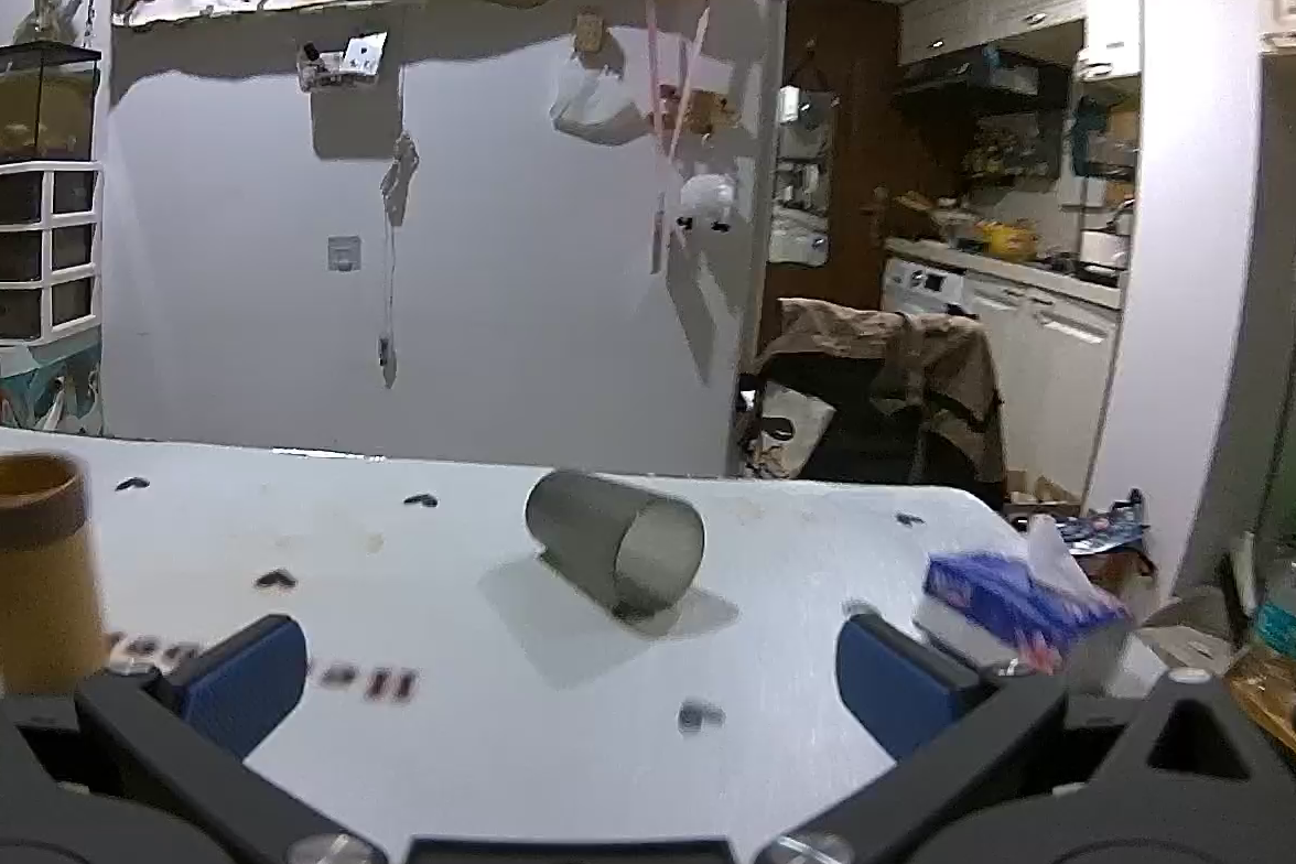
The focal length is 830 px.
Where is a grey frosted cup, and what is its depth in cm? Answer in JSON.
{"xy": [615, 541], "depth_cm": 47.8}
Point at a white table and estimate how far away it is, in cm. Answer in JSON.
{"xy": [449, 711], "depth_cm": 39.1}
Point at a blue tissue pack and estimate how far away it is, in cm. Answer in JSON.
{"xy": [1016, 608], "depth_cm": 40.5}
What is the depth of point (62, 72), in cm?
104.6
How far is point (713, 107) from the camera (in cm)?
120.2
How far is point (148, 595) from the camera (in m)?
0.460
